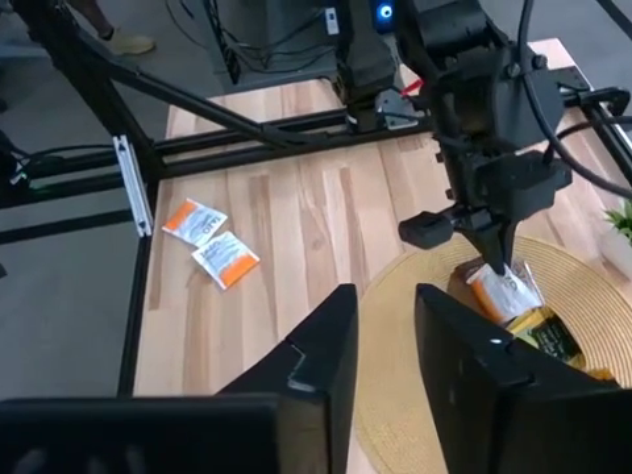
Which sits further from the lens, the surface at (116, 223) or the surface at (391, 208)?
Answer:
the surface at (116, 223)
Which sits further from the lens, the surface at (83, 374) or the surface at (70, 227)?
Answer:
the surface at (70, 227)
Which sits further from the lens, the surface at (328, 163) or the surface at (590, 33)?
Answer:
the surface at (590, 33)
distance from camera to the surface at (468, 25), in feet?
Answer:
1.2 feet
Straight-line distance, the surface at (116, 223) to the surface at (391, 208), in feet?
Answer:
5.0 feet
